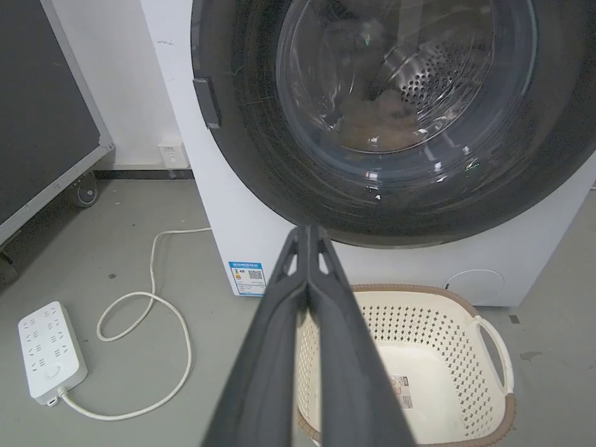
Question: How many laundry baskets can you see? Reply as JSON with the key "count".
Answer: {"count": 1}

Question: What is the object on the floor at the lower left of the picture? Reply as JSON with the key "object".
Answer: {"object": "power strip"}

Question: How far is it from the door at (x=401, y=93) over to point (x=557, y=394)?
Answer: 58.7 cm

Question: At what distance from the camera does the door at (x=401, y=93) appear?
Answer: 40.7 cm

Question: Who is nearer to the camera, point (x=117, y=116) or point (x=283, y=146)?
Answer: point (x=283, y=146)

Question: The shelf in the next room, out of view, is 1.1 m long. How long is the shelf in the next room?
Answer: The shelf in the next room is 1.1 m long.

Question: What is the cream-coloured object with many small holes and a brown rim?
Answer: A laundry basket

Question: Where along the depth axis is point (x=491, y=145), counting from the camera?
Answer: 38.2 cm

